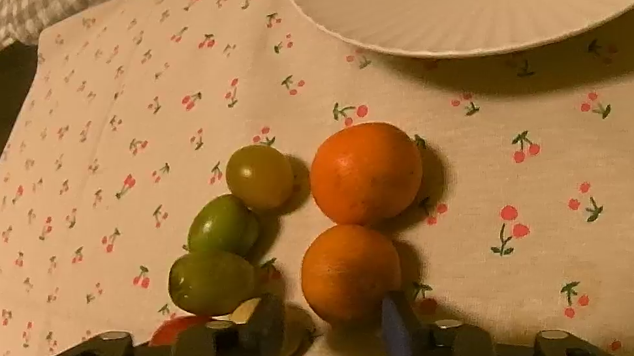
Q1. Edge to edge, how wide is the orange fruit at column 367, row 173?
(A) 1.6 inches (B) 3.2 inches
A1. A

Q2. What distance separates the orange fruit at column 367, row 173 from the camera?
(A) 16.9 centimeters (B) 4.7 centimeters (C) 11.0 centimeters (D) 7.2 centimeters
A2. A

